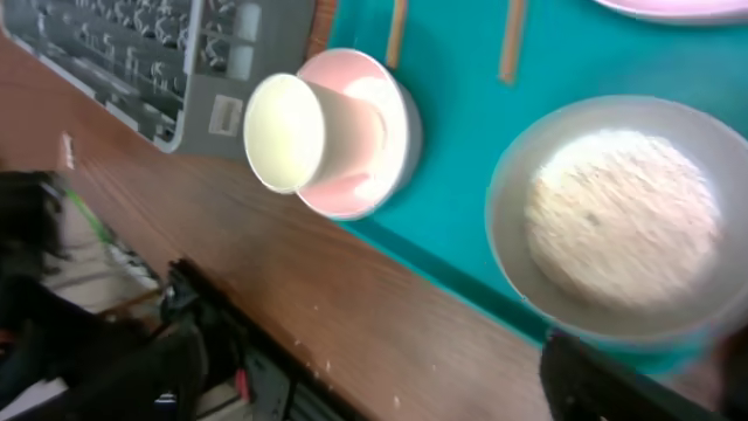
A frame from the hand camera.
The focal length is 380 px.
which direction does the white cup need to be dragged to reach the teal plastic tray @ (x=596, y=53), right or left?
A) left B) right
Answer: B
Robot gripper fingers open to 0.18 m: is the white cup too wide to fit between them?
A) Yes B) No
Answer: B
The pale pink bowl @ (x=341, y=69) is the target. Which way does the teal plastic tray @ (x=596, y=53) have to move in the image to reach it, right or left?
A) left B) right
Answer: A
To get to the white cup, does the teal plastic tray @ (x=596, y=53) need to travel up or down in the frame?
A) down B) up
Answer: A
